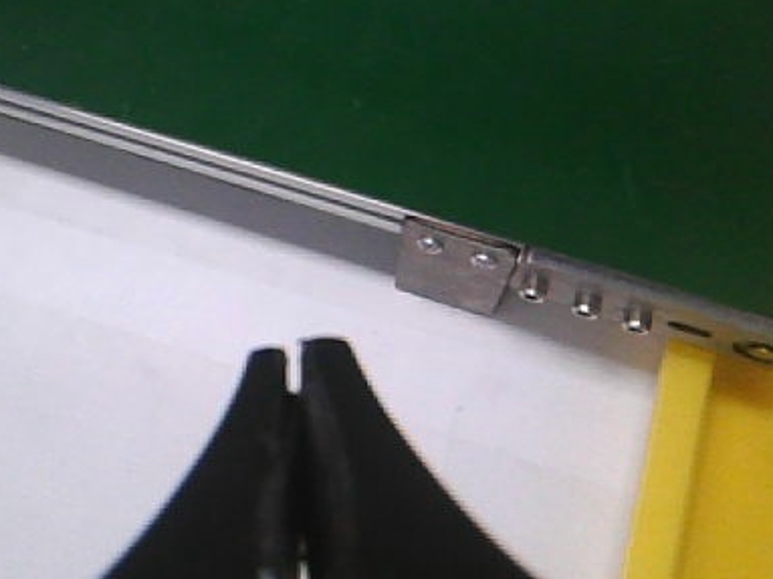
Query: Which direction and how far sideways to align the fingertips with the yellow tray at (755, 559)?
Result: Right 13.6 centimetres.
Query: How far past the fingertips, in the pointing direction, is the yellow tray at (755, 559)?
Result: Around 14.3 centimetres.
